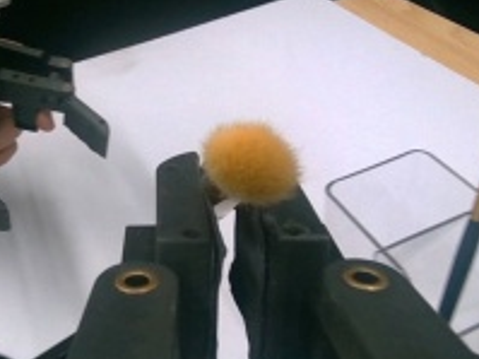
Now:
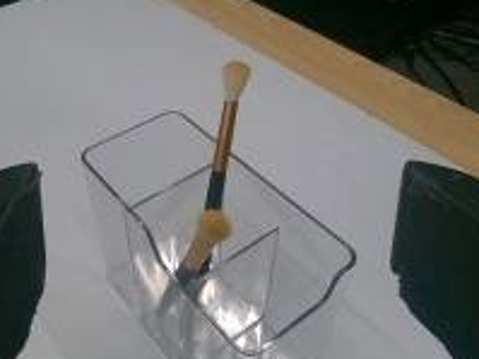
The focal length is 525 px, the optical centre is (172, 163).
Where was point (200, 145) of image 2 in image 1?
[455, 190]
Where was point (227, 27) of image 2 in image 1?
[435, 54]
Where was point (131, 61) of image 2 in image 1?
[333, 85]
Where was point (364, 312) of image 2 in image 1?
out of view
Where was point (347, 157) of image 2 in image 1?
out of view
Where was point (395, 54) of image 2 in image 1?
out of view
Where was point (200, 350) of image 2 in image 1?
out of view
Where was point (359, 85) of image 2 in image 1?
out of view
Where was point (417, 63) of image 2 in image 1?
out of view
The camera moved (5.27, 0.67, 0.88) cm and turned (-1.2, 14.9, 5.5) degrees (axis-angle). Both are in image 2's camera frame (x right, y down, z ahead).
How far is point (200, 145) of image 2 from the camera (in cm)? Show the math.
Match in image 1: (455, 190)
Lens distortion: small
Corrected for the turn = (455, 190) rotated by (1.2, -14.9, -5.5) degrees = (298, 158)
Parallax in x = 298 - 200 = 98 px
Pixels from centre = 298 - 172 = 126 px
Depth = (focal length * move right - pixels from centre * move ahead) / parallax = (525 * 5.27 - 126 * 0.88) / 98 = (2766.75 - 110.88) / 98 = 2655.87 / 98 = 27.1 cm
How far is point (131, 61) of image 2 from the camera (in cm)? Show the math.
Match in image 1: (333, 85)
Lens distortion: small
Corrected for the turn = (333, 85) rotated by (1.2, -14.9, -5.5) degrees = (184, 69)
Parallax in x = 184 - 131 = 53 px
Pixels from centre = 184 - 172 = 12 px
Depth = (focal length * move right - pixels from centre * move ahead) / parallax = (525 * 5.27 - 12 * 0.88) / 53 = (2766.75 - 10.56) / 53 = 2756.19 / 53 = 52.0 cm
